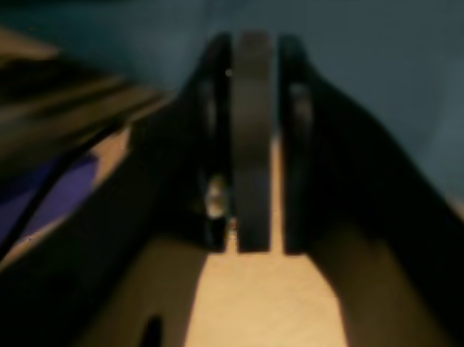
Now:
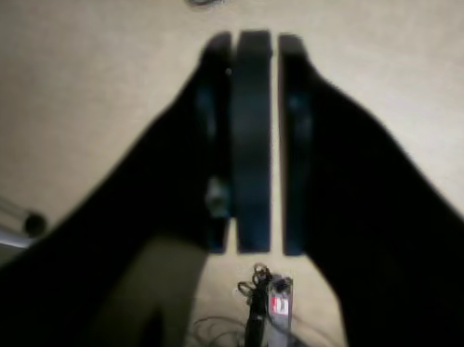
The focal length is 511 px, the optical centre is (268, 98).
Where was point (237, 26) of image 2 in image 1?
hidden
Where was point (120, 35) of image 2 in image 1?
hidden
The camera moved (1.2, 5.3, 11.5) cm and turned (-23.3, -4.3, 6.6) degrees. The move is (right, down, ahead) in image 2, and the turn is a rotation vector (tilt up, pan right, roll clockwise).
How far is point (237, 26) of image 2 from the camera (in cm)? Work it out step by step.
Match in image 1: hidden, so can't triangulate
Estimated depth ≈ 97.9 cm
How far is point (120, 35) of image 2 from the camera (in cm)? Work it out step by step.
Match in image 1: hidden, so can't triangulate
Estimated depth ≈ 106.6 cm
